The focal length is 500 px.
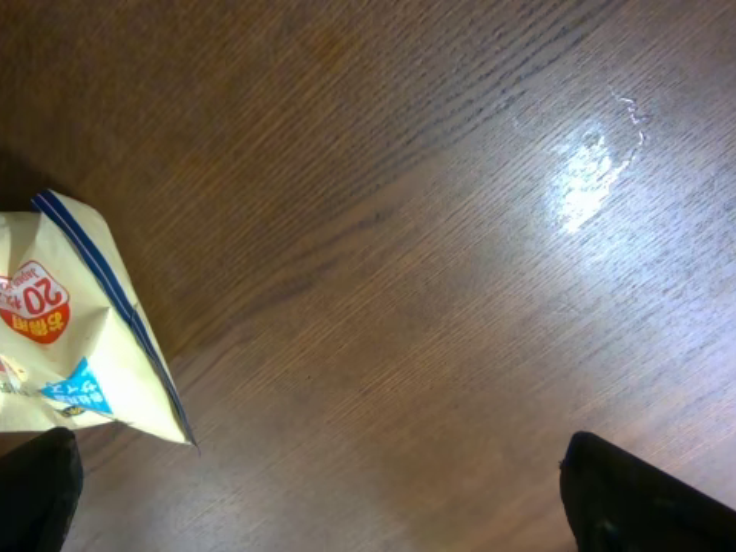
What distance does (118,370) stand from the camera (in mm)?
195

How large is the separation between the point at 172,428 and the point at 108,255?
0.281 feet

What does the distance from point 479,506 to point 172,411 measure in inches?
8.86

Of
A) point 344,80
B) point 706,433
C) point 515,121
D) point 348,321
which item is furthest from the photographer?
point 706,433

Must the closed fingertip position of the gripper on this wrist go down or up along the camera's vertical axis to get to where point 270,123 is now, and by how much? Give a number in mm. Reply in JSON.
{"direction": "up", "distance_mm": 100}

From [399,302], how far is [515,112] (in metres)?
0.105

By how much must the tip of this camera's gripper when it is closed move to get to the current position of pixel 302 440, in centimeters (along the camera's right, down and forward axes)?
(-2.9, 6.2, 19.6)

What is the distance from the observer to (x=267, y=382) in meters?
0.267

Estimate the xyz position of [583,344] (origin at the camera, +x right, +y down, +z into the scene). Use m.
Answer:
(0.121, 0.039, 0.295)

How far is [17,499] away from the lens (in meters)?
0.071

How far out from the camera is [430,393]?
29.1 cm

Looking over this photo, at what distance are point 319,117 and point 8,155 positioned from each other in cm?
13.2

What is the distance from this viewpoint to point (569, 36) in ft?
0.713

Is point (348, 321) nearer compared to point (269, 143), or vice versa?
point (269, 143)

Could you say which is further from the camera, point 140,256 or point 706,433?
point 706,433

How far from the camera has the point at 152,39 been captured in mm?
186

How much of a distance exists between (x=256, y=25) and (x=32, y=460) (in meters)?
0.174

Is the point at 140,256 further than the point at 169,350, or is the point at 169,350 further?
the point at 169,350

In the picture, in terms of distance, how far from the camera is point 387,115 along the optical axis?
21.7 centimetres

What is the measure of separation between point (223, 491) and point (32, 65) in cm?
24.8

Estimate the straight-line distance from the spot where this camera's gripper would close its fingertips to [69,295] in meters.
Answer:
0.144

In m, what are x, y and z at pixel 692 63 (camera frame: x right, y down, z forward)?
(0.142, -0.094, 0.233)

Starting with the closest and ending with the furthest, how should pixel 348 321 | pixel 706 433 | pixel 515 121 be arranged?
1. pixel 515 121
2. pixel 348 321
3. pixel 706 433

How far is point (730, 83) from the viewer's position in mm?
240

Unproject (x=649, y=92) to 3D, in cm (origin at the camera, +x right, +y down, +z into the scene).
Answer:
(12.6, -8.3, 23.5)

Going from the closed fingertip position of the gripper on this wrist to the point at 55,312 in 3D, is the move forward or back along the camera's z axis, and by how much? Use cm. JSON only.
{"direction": "forward", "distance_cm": 9.2}

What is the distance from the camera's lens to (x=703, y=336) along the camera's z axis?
0.308 metres
